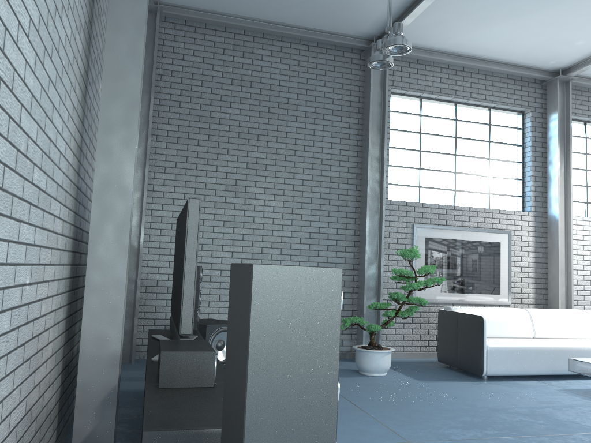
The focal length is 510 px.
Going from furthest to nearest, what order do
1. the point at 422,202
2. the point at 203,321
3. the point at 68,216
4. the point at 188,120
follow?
the point at 422,202 > the point at 188,120 > the point at 203,321 > the point at 68,216

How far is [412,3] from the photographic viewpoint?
219 inches

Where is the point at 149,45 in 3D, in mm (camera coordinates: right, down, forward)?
(-1639, -1975, 5733)

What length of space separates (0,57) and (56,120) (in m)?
0.81

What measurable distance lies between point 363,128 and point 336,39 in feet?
3.77

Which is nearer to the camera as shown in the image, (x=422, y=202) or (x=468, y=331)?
(x=468, y=331)

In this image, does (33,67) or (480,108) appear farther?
(480,108)

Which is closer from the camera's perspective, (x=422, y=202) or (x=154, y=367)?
(x=154, y=367)

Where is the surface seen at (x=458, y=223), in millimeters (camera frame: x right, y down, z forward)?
(2183, 27, 6852)

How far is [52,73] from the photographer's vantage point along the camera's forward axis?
2011 mm

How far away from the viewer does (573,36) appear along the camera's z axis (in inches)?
243

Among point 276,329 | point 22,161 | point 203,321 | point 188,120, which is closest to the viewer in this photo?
point 276,329

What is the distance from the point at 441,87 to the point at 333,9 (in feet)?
6.65

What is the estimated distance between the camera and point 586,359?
5.03m

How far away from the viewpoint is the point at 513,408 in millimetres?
4159

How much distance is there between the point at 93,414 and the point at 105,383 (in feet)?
0.52

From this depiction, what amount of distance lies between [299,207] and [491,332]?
2666mm

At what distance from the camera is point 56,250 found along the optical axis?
2.37m

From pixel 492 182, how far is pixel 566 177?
980 mm

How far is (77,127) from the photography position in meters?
2.69

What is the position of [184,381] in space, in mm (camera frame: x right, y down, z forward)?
(-493, 710, 2269)

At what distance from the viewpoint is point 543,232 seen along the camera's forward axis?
7.21 metres

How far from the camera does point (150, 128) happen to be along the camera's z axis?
5.58 metres
